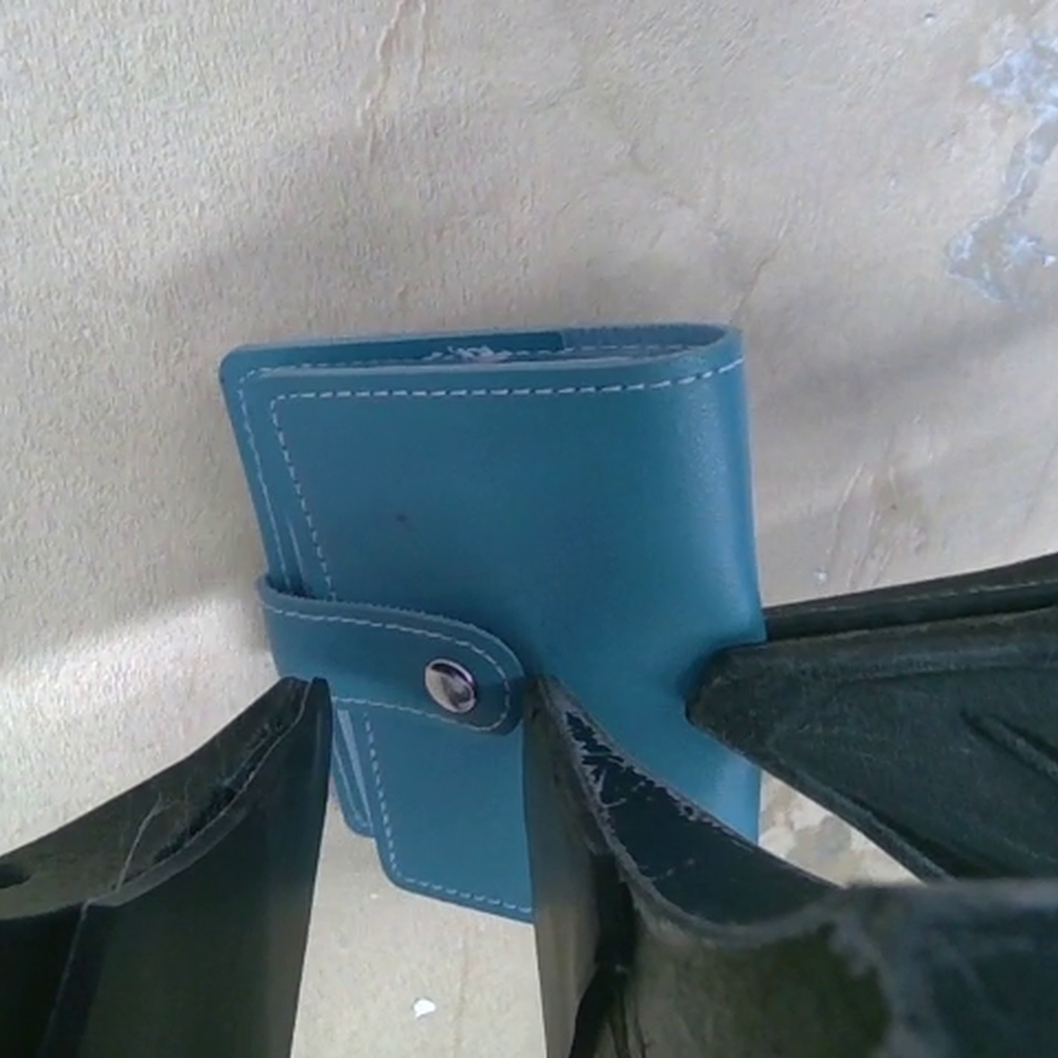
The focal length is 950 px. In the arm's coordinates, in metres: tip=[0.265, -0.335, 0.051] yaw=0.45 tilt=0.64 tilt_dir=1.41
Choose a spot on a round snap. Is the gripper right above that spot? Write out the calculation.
Round snap: pixel (448, 682)
Where the gripper would land: (423, 698)
Gap right in the picture ≈ 0.003 m
Gap up in the picture ≈ 0.005 m
Picture right, in the arm's axes = (cos(yaw), sin(yaw)) = (cos(0.45), sin(0.45)) = (0.900, 0.435)
Picture up, in the arm's axes = (-sin(yaw), cos(yaw)) = (-0.435, 0.900)
Move = gap right × picture right + gap up × picture up = 0.003 × (0.900, 0.435) + 0.005 × (-0.435, 0.900) = (0.001, 0.006) m
Goal = tip + move = (0.265, -0.335) + (0.001, 0.006) = (0.266, -0.329) m
Distance to move = √(0.001² + 0.006²) = 0.006 m
Lined up (within 0.02 m)? 0.006 < 0.02, so yes
